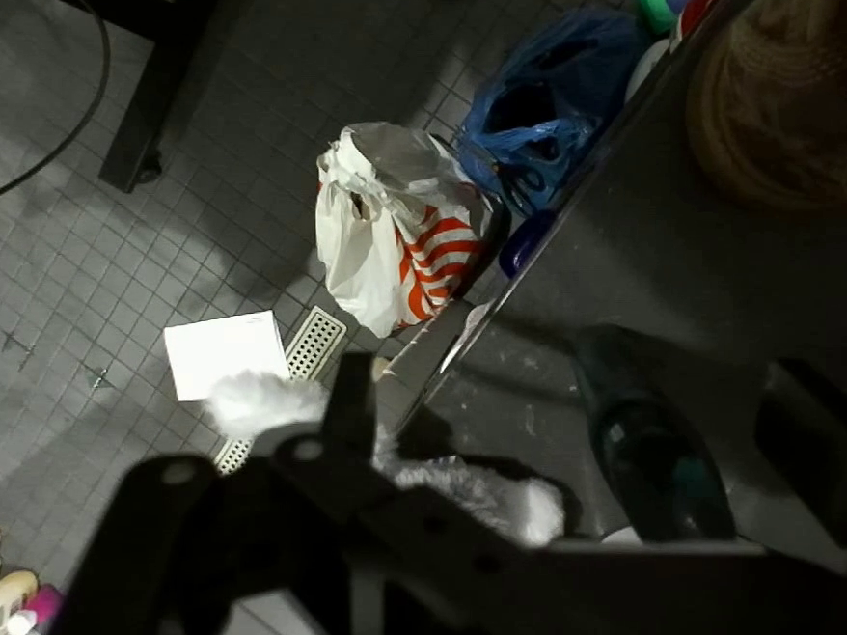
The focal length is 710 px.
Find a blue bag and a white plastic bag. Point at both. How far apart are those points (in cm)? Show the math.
Blue bag: at (587, 51), depth ~ 92.9 cm
White plastic bag: at (403, 215), depth ~ 98.1 cm
Gap across the image ~ 32.2 cm
Depth gap = 98.1 - 92.9 = 5.2 cm
Straight-line distance = sqrt(gap across the image**2 + depth gap**2) = sqrt(32.2**2 + 5.2**2) = 32.6 cm
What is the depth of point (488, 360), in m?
0.310
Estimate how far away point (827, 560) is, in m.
0.299
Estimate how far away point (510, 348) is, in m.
0.307
